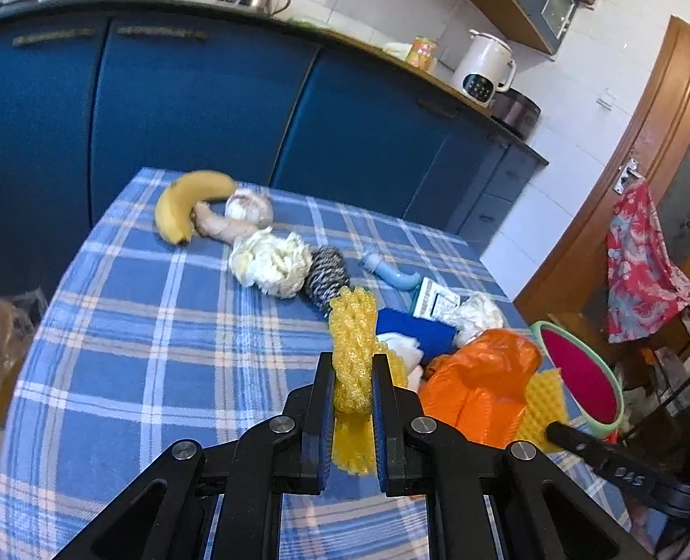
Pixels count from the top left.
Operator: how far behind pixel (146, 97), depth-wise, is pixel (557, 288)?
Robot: About 87.6 cm
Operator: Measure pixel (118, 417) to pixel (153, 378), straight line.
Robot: About 3.8 cm
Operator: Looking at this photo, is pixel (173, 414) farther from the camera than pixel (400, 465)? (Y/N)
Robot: Y
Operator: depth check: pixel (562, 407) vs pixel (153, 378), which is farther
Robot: Pixel (562, 407)
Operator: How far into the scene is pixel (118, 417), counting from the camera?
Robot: About 14.4 cm
